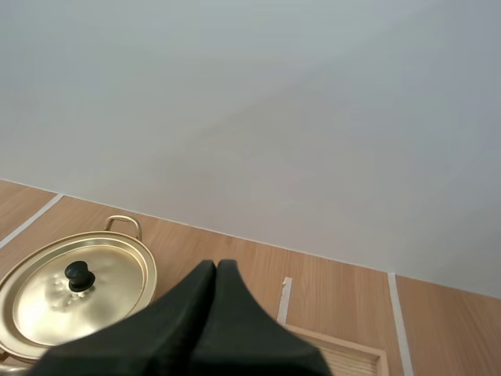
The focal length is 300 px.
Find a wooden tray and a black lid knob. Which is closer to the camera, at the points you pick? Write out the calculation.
Wooden tray: at (347, 358), depth ≈ 37.0 cm
Black lid knob: at (82, 278), depth ≈ 33.0 cm
Comparison: 33.0 < 37.0
Answer: black lid knob
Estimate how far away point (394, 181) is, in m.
0.405
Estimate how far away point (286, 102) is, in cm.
37.6
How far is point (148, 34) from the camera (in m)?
0.363
